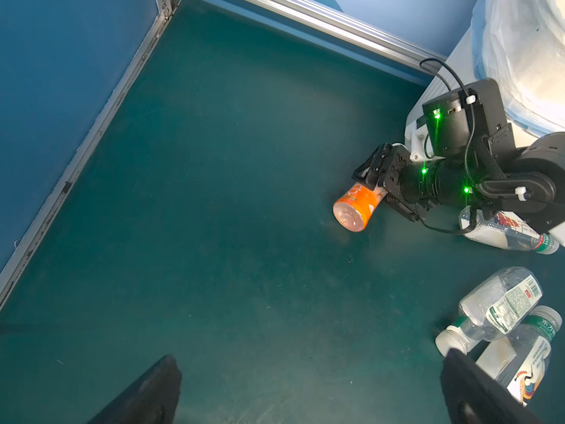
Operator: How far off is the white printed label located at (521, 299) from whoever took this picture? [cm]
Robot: approx. 42.3 cm
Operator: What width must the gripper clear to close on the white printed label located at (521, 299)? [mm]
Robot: approx. 44 mm
